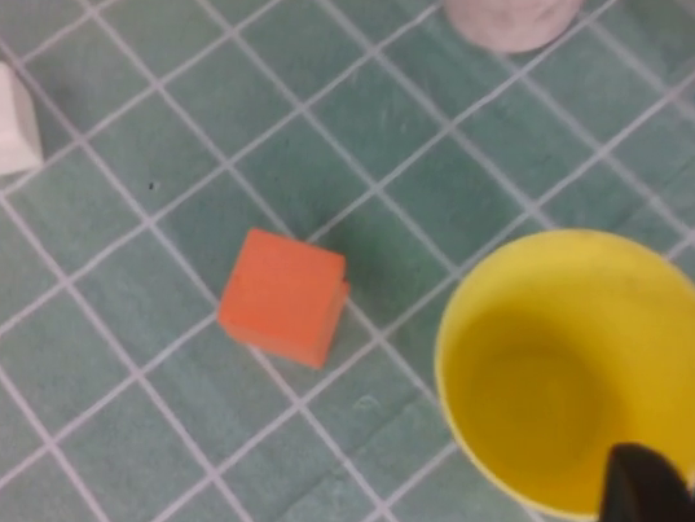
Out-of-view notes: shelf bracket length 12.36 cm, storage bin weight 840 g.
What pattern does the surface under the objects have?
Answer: A grid of pale lines
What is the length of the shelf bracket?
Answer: 12.36 cm
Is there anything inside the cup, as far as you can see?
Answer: No, it looks empty.
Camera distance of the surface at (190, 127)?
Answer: About 338 millimeters.
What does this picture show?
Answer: A yellow cup and an orange block sit on a green surface with pale crossing lines, with a white object and a pale pinkish object partly in view at the edges.
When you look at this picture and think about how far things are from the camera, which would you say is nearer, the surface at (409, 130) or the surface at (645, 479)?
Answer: The surface at (645, 479).
